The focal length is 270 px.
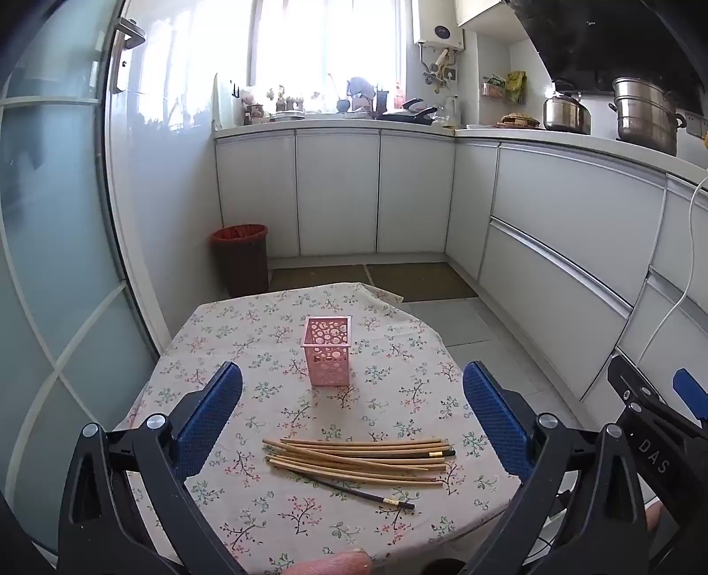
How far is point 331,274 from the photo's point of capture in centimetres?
140.3

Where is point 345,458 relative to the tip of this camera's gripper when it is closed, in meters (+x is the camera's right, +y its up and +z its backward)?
(-0.013, -0.199, -0.193)

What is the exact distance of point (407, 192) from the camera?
1.30 meters

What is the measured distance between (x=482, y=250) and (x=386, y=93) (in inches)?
48.42

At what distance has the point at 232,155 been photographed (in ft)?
3.60

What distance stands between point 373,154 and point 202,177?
31.23 inches

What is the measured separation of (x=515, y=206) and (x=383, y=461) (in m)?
0.93

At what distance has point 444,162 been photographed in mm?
1240

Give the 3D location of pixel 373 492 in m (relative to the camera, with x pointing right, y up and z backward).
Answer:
(0.025, -0.267, -0.284)

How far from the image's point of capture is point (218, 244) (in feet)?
3.40

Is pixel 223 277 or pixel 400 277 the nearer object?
pixel 223 277

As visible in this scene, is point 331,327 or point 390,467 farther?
point 331,327

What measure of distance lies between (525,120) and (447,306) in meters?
1.09

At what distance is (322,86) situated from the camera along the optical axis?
147.7cm

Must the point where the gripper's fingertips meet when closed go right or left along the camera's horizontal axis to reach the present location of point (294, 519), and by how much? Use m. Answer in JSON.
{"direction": "left", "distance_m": 0.075}

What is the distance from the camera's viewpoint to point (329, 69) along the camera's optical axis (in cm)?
143.1

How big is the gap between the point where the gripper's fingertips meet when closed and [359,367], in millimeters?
383

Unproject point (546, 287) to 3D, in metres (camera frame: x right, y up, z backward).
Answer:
(0.615, 0.005, -0.719)

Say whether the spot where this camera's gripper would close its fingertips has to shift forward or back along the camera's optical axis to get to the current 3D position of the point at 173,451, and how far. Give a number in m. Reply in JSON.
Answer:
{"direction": "back", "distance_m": 0.072}

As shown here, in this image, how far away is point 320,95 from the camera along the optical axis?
150.1 cm

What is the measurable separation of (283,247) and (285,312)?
0.81m

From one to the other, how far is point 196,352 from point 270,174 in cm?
95.8

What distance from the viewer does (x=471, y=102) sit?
1.34 metres

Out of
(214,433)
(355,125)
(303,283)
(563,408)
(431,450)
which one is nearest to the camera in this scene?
(214,433)

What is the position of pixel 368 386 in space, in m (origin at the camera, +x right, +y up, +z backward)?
(0.025, -0.170, -0.456)

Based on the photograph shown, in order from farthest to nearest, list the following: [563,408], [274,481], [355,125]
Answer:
1. [355,125]
2. [563,408]
3. [274,481]

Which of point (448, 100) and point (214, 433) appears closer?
point (214, 433)
